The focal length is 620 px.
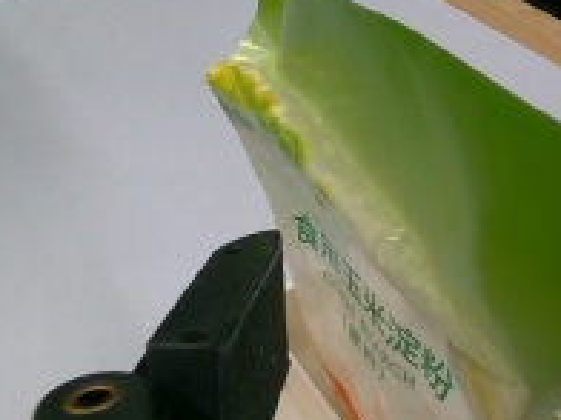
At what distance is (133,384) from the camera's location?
69 millimetres

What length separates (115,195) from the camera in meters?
0.384

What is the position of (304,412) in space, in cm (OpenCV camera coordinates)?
(1.0, 8.4, 25.5)

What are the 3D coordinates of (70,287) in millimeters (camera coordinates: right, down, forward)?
(-105, 40, 340)

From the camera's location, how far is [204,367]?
7.0 centimetres

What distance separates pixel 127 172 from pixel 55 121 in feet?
0.260

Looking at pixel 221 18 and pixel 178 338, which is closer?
pixel 178 338

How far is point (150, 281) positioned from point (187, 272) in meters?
0.019

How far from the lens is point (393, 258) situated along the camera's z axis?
9.0cm

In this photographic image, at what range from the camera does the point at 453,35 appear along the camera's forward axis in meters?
0.455

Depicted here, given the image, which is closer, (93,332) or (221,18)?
(93,332)

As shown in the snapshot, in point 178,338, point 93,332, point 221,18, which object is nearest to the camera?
point 178,338

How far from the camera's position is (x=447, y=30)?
1.514 ft

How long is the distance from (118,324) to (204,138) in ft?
0.457

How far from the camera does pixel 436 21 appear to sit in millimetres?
472

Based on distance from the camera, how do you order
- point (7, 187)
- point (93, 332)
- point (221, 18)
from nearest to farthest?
point (93, 332) < point (7, 187) < point (221, 18)

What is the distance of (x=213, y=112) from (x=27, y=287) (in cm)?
15.8

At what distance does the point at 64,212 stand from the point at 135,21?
0.673ft

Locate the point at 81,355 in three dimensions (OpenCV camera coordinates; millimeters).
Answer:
(-91, 69, 310)

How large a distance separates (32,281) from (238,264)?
28.3cm

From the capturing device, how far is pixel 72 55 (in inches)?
19.52

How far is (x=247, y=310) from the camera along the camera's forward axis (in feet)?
0.258
